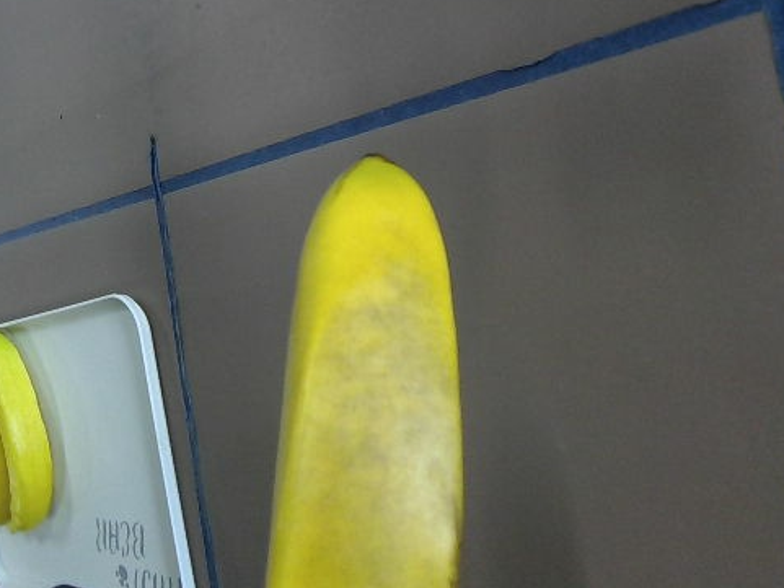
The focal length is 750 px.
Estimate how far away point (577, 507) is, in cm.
33.9
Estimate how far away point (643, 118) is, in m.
0.308
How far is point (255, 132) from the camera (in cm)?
47.4
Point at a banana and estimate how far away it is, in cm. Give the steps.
Location: (365, 525)
Edges: (286, 382), (458, 393)
Apparent size = sqrt((458 - 286)^2 + (393 - 382)^2) = 172 px
True size: about 3.3 cm
Depth = focal length * true size / apparent size = 750 * 3.3 / 172 = 14.4 cm
